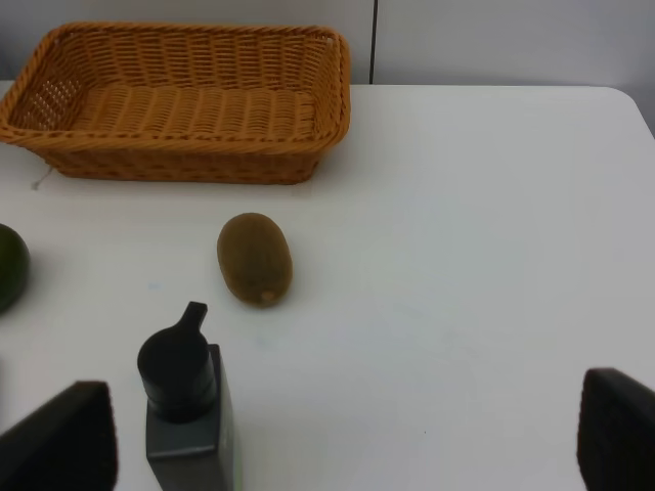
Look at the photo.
jaw alignment to the dark-green pump bottle located at (183, 409): 7 centimetres to the left, 10 centimetres down
side offset the orange-tan basket located at (173, 163): 13 centimetres to the left
tool tip to the orange-tan basket located at (173, 163) along axis: 42 centimetres
